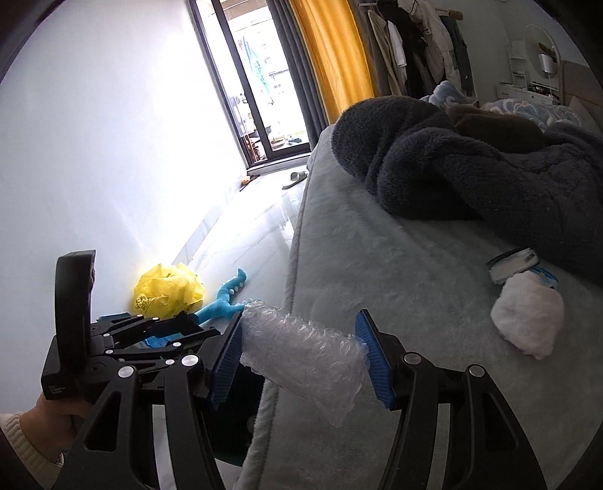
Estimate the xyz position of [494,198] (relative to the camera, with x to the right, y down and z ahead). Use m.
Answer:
(0.222, -0.065, 0.193)

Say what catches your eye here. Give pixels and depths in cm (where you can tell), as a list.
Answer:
- yellow bag [167,290]: 85.6 cm
- white wad [527,313]
- dark blanket [471,170]: 20.0 cm
- bed [395,264]: 23.8 cm

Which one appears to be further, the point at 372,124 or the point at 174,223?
the point at 174,223

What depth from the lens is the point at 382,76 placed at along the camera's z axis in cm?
118.1

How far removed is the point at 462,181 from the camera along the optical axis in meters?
0.214

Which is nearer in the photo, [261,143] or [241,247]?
[241,247]

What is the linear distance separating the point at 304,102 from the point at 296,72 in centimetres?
26.8

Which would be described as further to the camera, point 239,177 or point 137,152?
point 239,177

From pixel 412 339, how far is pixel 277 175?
201.0 centimetres

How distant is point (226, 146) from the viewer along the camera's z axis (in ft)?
6.094

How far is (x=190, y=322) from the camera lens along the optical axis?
0.724 ft

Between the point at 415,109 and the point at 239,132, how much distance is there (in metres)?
2.154

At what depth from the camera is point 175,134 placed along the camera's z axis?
1209 millimetres

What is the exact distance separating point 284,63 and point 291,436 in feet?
7.831

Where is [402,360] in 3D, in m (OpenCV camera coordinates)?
(0.037, 0.038, 0.072)

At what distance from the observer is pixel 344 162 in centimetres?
38.7

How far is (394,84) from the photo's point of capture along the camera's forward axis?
1204mm

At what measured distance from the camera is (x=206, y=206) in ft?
4.970
